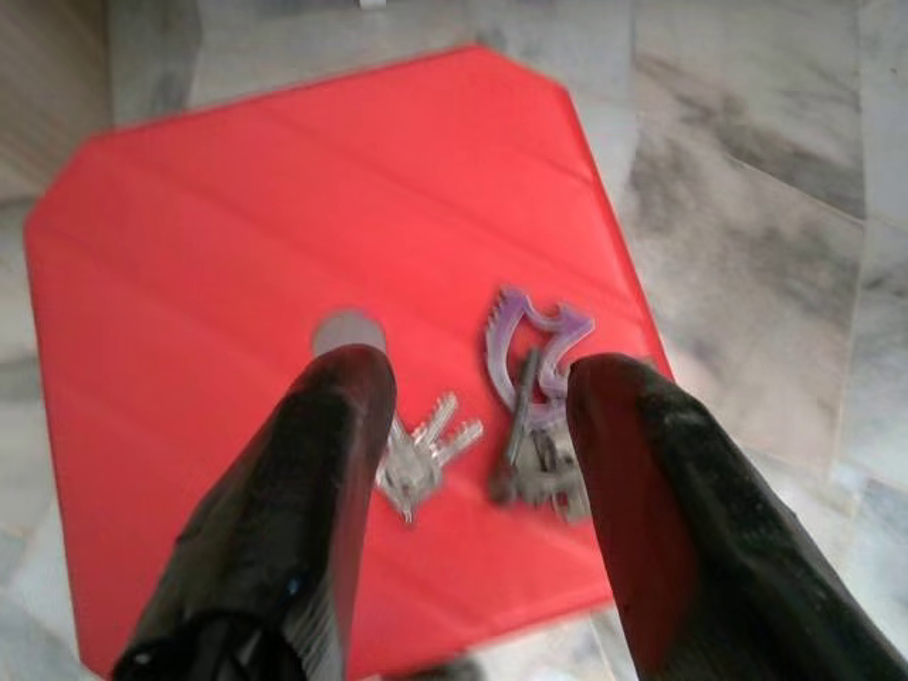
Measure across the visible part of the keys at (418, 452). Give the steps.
Physical size ≈ 4.7 cm
Opposite edges: (384, 494), (457, 405)
Apparent size = √((457 - 384)² + (494 - 405)²) = 115 px
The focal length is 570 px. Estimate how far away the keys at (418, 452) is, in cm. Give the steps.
Distance from the camera = focal length × physical size / apparent size = 570 × 4.7 / 115 = 23.3 cm
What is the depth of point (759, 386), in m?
0.69
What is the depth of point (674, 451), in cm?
6.5
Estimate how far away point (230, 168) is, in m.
0.27
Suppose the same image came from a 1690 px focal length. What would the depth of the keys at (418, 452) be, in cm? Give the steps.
Distance from the camera = focal length × physical size / apparent size = 1690 × 4.7 / 115 = 69.1 cm
